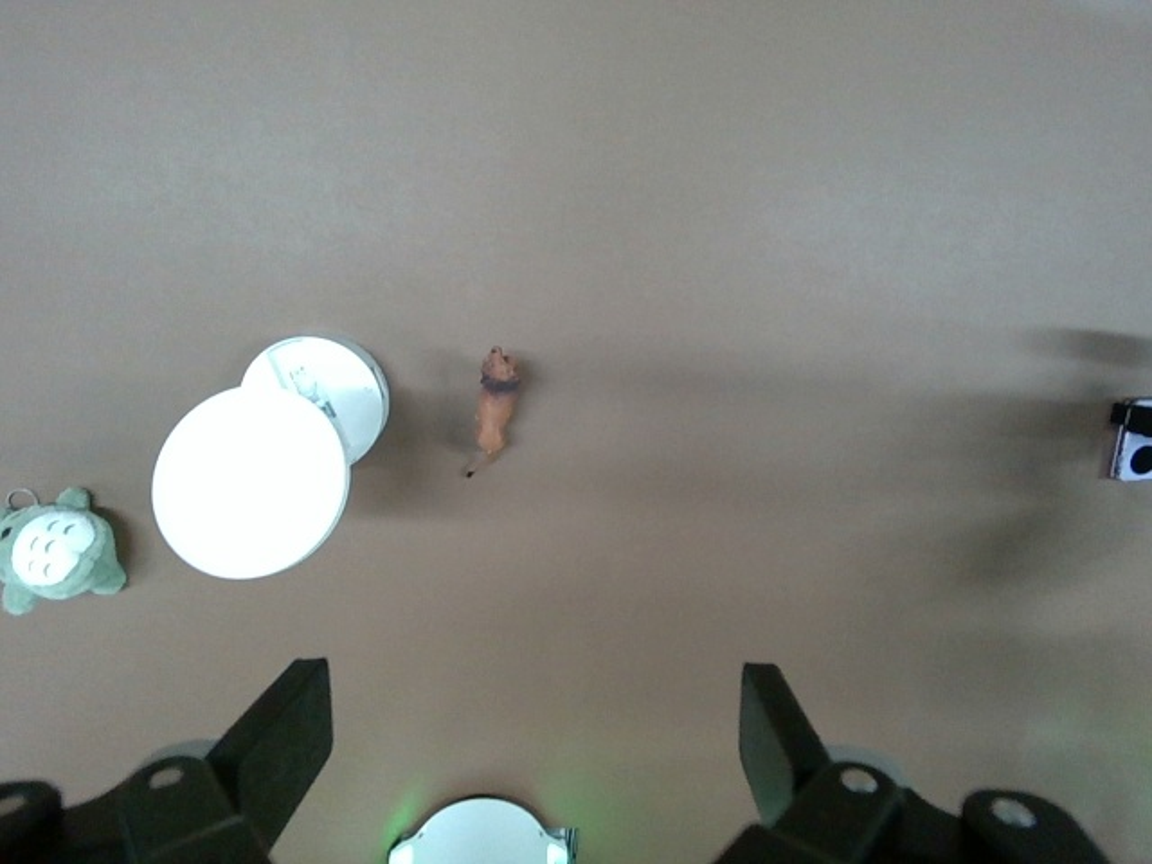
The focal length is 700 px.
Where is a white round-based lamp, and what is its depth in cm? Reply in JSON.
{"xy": [249, 483], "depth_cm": 41.2}
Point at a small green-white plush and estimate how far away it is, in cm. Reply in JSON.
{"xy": [56, 549], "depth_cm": 56.7}
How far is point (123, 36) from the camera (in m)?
0.534
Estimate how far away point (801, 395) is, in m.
0.672
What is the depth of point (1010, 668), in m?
0.781
